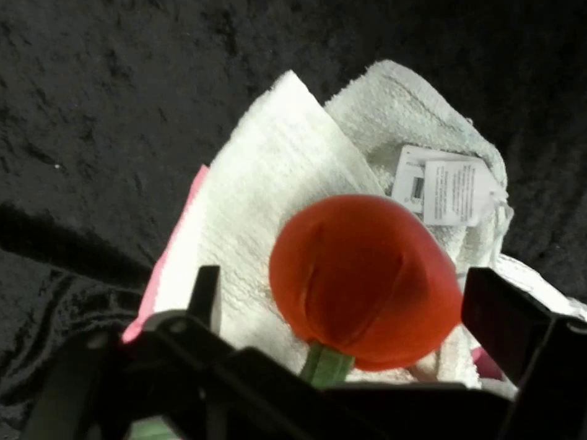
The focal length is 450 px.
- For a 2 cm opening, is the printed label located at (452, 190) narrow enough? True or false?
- False
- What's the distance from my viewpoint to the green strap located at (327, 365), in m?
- 0.193 m
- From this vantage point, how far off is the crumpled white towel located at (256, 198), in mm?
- 234 mm
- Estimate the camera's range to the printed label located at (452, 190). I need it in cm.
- 23.1 cm
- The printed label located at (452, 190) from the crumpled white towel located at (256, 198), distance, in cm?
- 10.0 cm
